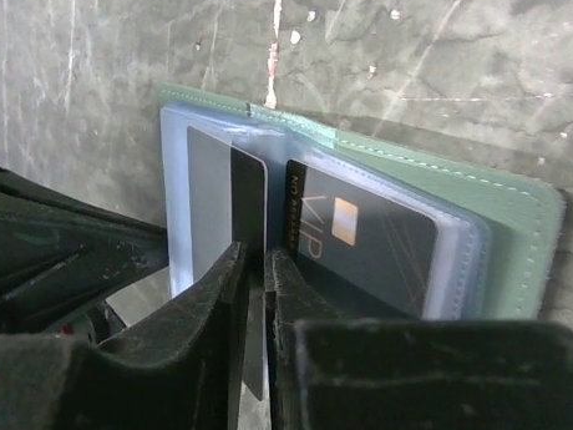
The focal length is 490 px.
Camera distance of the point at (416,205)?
4.3 inches
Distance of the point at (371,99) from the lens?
5.1 inches
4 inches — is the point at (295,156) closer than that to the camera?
No
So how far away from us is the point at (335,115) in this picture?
5.5 inches
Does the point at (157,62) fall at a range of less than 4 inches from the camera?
No
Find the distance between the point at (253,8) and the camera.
6.1 inches
